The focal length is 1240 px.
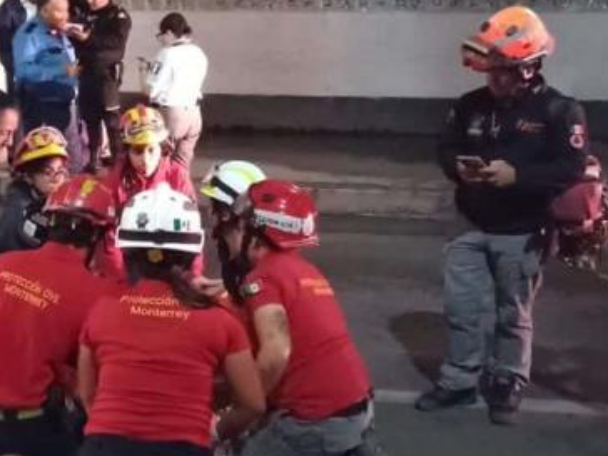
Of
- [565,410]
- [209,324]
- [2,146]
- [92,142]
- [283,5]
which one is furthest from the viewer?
[283,5]

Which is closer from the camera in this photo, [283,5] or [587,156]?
[587,156]

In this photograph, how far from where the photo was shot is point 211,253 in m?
8.32

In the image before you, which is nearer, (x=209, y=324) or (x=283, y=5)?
(x=209, y=324)

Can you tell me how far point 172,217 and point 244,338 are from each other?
0.45 m

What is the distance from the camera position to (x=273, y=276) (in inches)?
168

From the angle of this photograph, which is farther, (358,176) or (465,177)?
(358,176)

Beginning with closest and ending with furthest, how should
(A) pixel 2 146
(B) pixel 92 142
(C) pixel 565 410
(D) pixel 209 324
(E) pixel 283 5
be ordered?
(D) pixel 209 324 < (A) pixel 2 146 < (C) pixel 565 410 < (B) pixel 92 142 < (E) pixel 283 5

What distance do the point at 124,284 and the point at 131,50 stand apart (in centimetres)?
964

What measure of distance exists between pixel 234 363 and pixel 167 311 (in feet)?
0.88

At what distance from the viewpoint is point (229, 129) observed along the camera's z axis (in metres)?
13.6

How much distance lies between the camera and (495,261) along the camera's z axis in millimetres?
5461

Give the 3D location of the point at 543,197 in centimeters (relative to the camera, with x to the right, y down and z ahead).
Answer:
(100, -13, 537)

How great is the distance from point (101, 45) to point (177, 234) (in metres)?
6.83

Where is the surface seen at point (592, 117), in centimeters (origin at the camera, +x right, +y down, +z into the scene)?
(294, -114, 1328)

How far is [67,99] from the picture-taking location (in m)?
9.70

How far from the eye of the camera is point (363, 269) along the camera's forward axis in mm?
8328

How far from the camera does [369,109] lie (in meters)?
13.5

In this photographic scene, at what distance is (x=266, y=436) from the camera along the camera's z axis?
4.38m

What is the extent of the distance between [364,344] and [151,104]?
3564 millimetres

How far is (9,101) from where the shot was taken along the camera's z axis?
15.7 feet

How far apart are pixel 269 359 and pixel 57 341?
2.38ft

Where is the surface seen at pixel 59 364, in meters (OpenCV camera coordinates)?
(-0.85, 0.48, 4.23)
